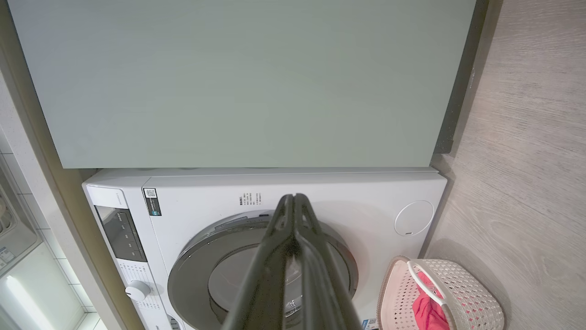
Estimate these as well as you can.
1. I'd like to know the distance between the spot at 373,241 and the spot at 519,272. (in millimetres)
They're about 302mm apart.
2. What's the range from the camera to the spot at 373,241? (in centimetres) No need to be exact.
Close to 62cm.
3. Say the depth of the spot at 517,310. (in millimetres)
Roughly 426mm.
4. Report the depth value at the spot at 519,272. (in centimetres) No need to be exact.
Somewhere near 43cm.
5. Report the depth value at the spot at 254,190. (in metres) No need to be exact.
Its depth is about 0.50m.
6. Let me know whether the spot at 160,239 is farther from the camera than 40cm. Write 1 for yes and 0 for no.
1
